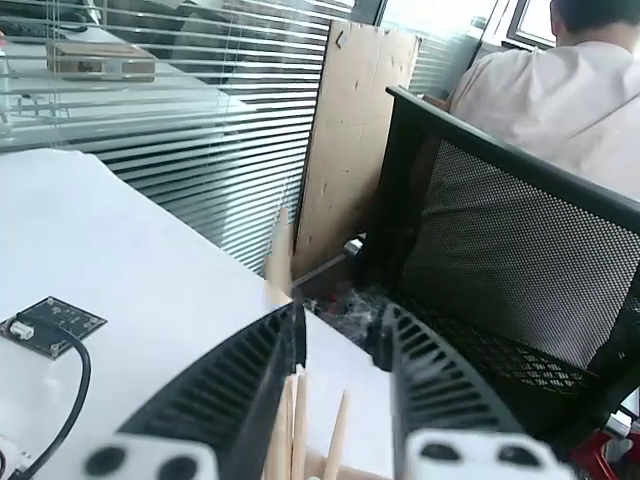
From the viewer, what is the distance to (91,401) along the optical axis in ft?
1.141

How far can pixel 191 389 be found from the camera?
93 millimetres

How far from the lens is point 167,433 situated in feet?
0.271

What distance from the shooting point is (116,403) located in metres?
0.351

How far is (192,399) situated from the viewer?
91 mm

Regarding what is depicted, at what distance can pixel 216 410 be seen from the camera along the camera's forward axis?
89mm
